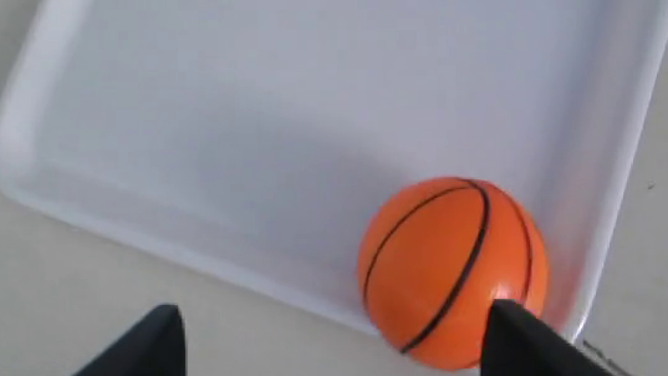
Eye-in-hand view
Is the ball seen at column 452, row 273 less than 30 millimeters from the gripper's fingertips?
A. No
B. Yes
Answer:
A
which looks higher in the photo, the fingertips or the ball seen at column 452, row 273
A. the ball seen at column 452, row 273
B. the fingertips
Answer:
A
